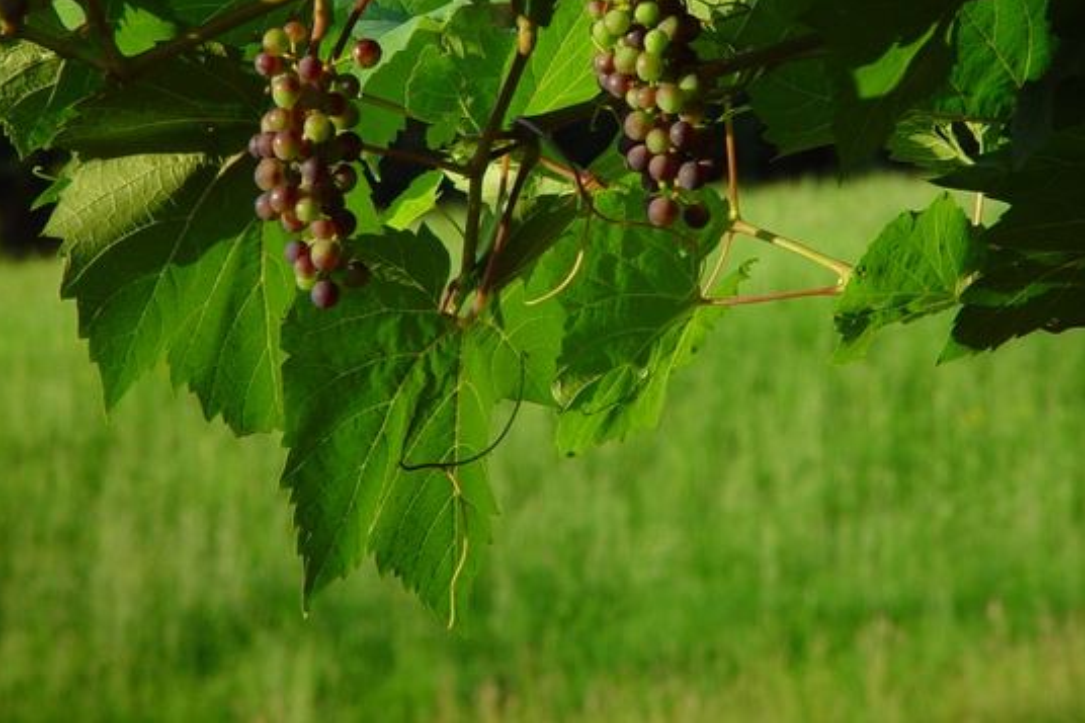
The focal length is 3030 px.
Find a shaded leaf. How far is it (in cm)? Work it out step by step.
Location: (177, 278)
Opposite edges: (102, 161), (272, 428)
Span in pixels = √((272 - 102)² + (428 - 161)²) = 317 px
Physical span ≈ 14.2 cm
Distance = focal length · physical span / span in pixels = 3030 · 14.2 / 317 = 135.7 cm
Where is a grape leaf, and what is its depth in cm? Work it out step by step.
Location: (393, 428)
Opposite edges: (389, 233), (430, 606)
Span in pixels = √((430 - 389)² + (606 - 233)²) = 375 px
Physical span ≈ 16.8 cm
Distance = focal length · physical span / span in pixels = 3030 · 16.8 / 375 = 135.7 cm
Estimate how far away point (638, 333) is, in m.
1.470
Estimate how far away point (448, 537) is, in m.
1.365
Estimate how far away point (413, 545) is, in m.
1.365
